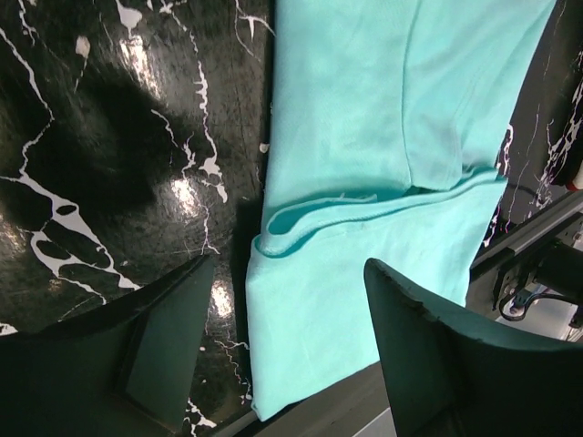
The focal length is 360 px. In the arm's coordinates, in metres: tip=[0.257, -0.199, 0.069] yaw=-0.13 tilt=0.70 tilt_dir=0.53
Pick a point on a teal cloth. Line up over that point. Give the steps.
Teal cloth: at (395, 91)
Going straight down, the gripper lands at: (227, 214)
Offset right in the image ≈ 0.100 m
Offset up in the image ≈ 0.061 m
Image right, in the arm's axes = (cos(yaw), sin(yaw)) = (cos(-0.13), sin(-0.13)) = (0.992, -0.130)
Image up, in the arm's axes = (-sin(yaw), cos(yaw)) = (0.130, 0.992)
Move = offset right × image right + offset up × image up = 0.100 × (0.992, -0.130) + 0.061 × (0.130, 0.992) = (0.107, 0.048) m
Goal = tip + move = (0.257, -0.199) + (0.107, 0.048) = (0.364, -0.151) m
Length of the move = √(0.107² + 0.048²) = 0.117 m
Already lined up (within 0.02 m)? 0.117 ≥ 0.02, so no
